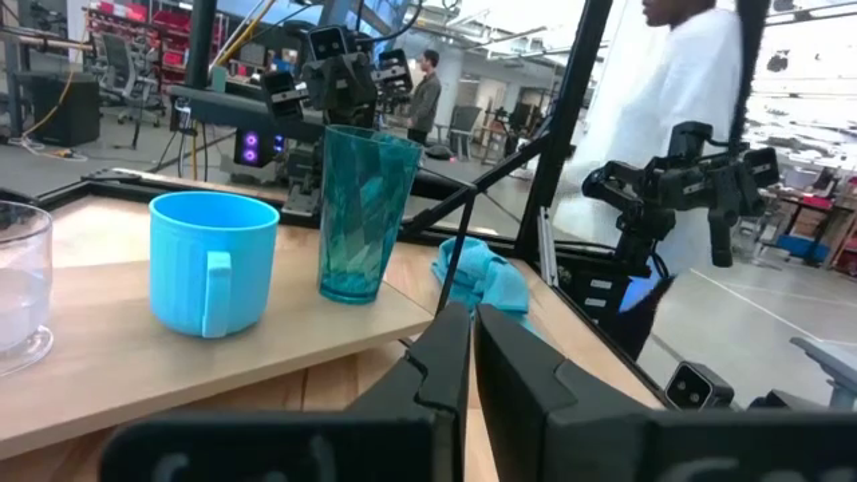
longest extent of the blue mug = 11.5cm
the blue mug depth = 28.8cm
